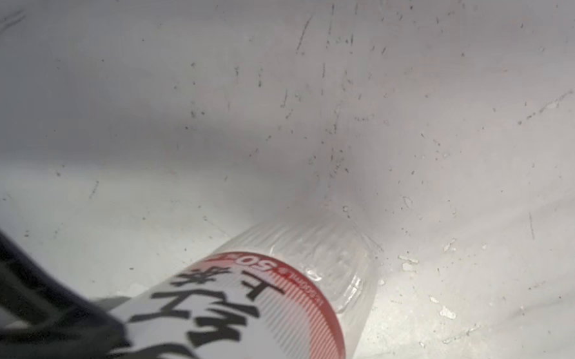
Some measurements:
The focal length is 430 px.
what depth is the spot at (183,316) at 11.9 centimeters, roughly.
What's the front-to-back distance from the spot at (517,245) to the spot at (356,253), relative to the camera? My estimate is 3.4 centimeters.
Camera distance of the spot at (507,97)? 21.3 centimeters from the camera.
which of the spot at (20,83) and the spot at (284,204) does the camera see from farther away The spot at (20,83) is further.
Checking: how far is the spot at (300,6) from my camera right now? The spot at (300,6) sits about 24.8 centimeters away.
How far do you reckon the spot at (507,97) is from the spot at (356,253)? Approximately 11.7 centimeters.
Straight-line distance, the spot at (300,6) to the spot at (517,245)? Around 16.7 centimeters.
